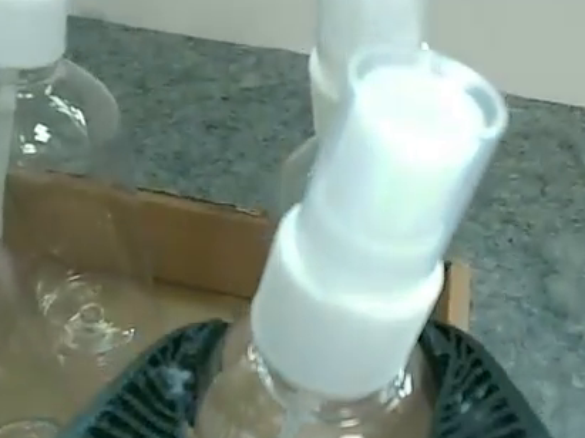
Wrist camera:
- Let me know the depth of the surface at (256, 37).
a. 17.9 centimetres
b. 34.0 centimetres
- b.
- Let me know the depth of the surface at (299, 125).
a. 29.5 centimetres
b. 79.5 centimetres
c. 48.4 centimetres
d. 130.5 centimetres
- a.
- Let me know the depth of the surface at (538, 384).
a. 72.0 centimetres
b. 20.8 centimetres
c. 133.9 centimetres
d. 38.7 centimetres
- b.
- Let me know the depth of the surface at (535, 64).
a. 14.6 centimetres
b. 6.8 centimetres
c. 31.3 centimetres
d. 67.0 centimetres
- c.
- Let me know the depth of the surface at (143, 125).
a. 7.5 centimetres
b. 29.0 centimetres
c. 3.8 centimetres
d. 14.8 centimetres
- b.
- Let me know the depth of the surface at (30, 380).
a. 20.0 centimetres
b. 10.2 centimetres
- a.
